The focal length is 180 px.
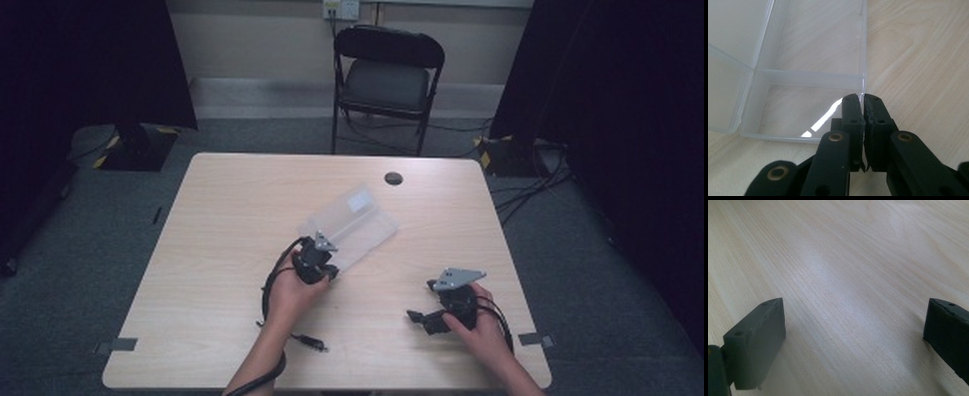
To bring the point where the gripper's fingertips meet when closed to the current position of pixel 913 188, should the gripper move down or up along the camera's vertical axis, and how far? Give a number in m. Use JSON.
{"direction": "down", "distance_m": 0.019}

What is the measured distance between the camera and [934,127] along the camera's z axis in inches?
4.80

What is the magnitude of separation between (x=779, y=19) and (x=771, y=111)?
0.084 metres

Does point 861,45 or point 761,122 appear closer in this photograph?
point 761,122

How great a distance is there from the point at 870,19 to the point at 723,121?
138mm

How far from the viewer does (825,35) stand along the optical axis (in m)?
0.151

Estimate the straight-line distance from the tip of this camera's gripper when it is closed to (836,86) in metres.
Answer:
0.026

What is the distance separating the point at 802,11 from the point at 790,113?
0.097m

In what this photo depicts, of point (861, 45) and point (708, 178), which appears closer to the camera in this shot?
point (708, 178)

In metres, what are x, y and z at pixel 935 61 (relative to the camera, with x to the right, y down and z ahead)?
(0.080, -0.030, 0.142)

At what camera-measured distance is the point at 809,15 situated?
159 mm

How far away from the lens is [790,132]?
12.0cm

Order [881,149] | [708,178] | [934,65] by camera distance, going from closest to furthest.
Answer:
1. [881,149]
2. [708,178]
3. [934,65]

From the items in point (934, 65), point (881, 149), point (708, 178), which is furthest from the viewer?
point (934, 65)

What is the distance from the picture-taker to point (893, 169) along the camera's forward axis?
73 millimetres

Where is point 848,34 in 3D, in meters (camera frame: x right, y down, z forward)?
(0.008, -0.055, 0.152)

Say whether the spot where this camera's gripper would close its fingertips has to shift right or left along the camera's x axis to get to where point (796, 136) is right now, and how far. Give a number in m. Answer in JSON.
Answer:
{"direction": "left", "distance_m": 0.041}

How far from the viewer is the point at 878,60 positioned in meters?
0.142

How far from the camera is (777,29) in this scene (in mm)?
153

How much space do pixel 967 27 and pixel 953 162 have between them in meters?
0.122

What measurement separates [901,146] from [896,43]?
4.26 inches

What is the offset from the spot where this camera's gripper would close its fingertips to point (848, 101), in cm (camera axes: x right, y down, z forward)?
(-0.8, -0.6, -2.1)

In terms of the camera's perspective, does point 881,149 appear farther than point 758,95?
No

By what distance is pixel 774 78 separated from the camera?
4.98 inches

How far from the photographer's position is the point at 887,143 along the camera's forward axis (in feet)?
0.248

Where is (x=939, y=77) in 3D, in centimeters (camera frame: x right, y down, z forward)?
(8.0, -1.6, 13.7)
